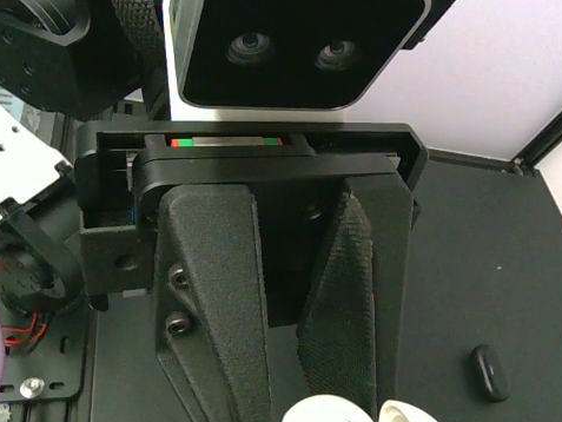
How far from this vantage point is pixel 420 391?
547 millimetres

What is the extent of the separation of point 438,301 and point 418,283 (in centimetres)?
3.3

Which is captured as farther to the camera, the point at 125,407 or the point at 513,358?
the point at 513,358

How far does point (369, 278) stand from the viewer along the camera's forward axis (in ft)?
0.421

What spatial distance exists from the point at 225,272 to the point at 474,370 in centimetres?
55.3

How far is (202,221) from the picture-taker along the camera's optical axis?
114 millimetres

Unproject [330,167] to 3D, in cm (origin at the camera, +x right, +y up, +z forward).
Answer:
(1.3, 1.1, 13.5)

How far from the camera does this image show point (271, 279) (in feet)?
0.497

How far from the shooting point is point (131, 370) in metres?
0.470

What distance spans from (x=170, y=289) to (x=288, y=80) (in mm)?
58

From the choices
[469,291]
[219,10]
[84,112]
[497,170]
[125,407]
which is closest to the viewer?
[219,10]

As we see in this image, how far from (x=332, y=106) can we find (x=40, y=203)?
1.020ft

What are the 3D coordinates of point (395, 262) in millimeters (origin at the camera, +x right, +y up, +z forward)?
(30, -13, 132)

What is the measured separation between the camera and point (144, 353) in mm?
482

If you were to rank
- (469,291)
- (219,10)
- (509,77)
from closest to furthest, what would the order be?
(219,10) < (469,291) < (509,77)

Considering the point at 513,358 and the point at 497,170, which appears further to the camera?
the point at 497,170

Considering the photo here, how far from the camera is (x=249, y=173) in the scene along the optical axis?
12.4 cm

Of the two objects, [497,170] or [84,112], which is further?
[497,170]

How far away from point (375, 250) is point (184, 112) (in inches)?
2.39

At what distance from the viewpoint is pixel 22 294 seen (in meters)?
0.392

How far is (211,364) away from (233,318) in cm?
2.0

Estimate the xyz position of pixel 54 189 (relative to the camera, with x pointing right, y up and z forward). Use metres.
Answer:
(-0.158, 0.015, 0.377)

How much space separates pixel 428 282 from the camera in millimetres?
642
